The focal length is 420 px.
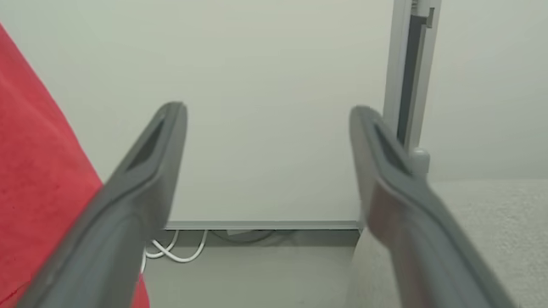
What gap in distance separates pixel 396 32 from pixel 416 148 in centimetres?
22.4

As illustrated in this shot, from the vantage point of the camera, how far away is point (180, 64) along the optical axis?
0.697 m

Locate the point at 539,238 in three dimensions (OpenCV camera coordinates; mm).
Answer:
(235, 74, 379)

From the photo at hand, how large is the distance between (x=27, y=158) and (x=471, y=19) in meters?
0.690

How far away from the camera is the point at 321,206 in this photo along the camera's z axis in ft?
2.745

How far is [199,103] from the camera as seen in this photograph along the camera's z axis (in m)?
0.732

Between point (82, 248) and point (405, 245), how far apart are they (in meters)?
0.054

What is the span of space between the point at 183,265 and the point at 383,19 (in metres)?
0.607

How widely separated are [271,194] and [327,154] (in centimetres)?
13.7

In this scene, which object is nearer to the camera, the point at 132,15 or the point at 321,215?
the point at 132,15

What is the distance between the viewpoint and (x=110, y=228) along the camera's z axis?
0.073 m

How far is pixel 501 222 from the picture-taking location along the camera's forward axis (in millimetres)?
404

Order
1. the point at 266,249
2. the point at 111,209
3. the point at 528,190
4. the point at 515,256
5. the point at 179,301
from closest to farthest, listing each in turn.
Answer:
the point at 111,209 → the point at 515,256 → the point at 528,190 → the point at 179,301 → the point at 266,249

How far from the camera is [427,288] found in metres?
0.067

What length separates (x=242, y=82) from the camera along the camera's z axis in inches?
28.10

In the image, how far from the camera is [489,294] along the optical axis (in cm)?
6.4

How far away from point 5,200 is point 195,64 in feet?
1.887

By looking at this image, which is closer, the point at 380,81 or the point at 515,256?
the point at 515,256

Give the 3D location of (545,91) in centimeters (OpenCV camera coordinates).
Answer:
(47.5, -10.9, 71.4)

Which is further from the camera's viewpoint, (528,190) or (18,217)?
(528,190)

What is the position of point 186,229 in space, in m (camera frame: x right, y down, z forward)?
(-0.179, 0.150, 0.864)

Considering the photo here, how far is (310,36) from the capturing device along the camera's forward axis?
2.214 feet

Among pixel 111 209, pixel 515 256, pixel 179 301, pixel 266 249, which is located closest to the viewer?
pixel 111 209
